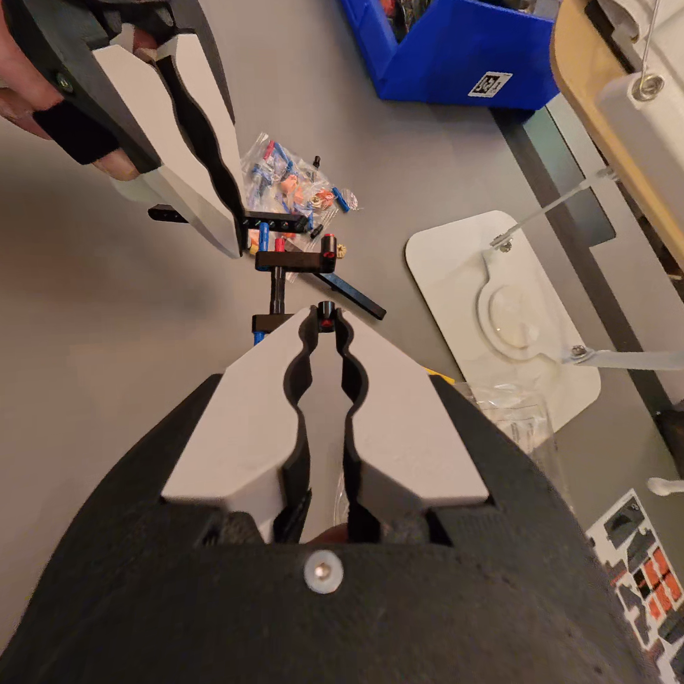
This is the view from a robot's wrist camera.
Need to know how much deeper the spot at pixel (x=450, y=83) is than the spot at pixel (x=42, y=449). Answer: 7 inches.
Need to know how much deeper the spot at pixel (x=243, y=122) is than the spot at pixel (x=200, y=59). Answer: 5 inches.
Need to know how much deeper the spot at pixel (x=11, y=243) is than the spot at pixel (x=112, y=3). Answer: 3 inches.
Could you work out the distance between the spot at pixel (x=11, y=243) and the spot at pixel (x=243, y=122)? Answer: 8 inches.
How far does the camera sit from the spot at pixel (x=26, y=430)? Answer: 7 inches.
